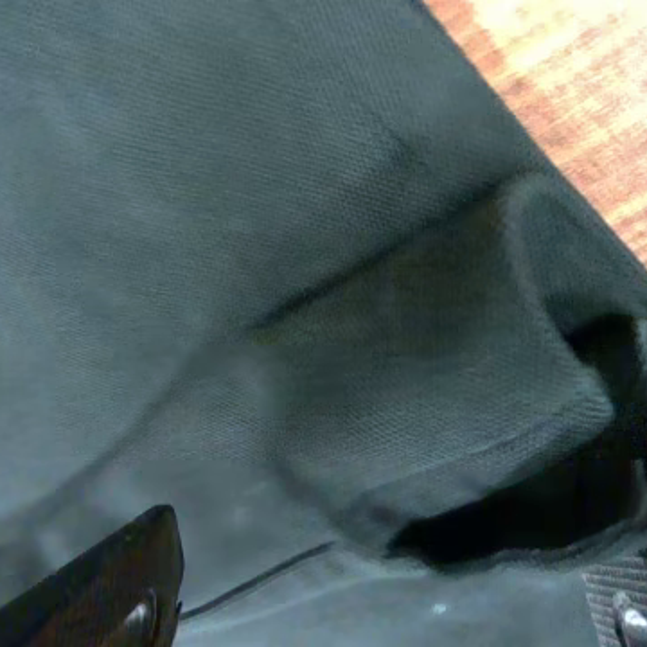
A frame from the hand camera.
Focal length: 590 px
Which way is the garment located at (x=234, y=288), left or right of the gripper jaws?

left

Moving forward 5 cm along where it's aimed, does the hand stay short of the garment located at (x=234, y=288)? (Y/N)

N

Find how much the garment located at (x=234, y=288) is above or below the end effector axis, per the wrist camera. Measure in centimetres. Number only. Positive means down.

-3.2

